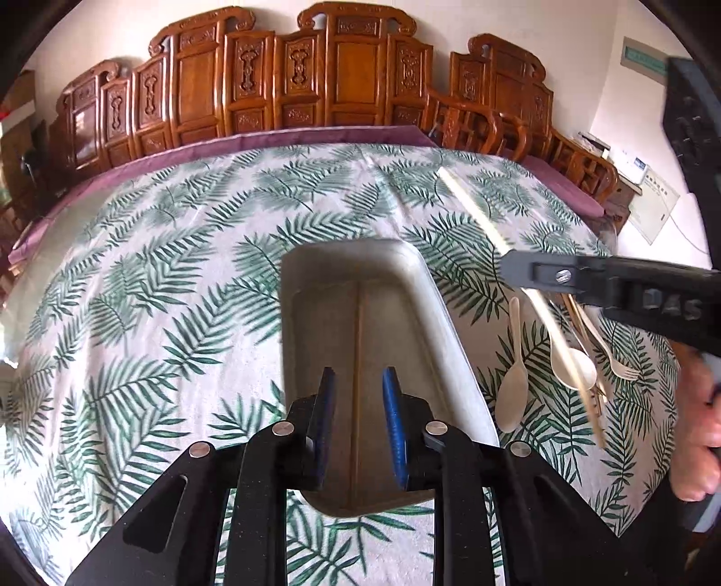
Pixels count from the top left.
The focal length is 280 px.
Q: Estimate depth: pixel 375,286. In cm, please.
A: about 27.7 centimeters
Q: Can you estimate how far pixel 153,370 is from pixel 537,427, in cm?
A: about 35.5 centimeters
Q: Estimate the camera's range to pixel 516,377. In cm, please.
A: about 21.5 centimeters
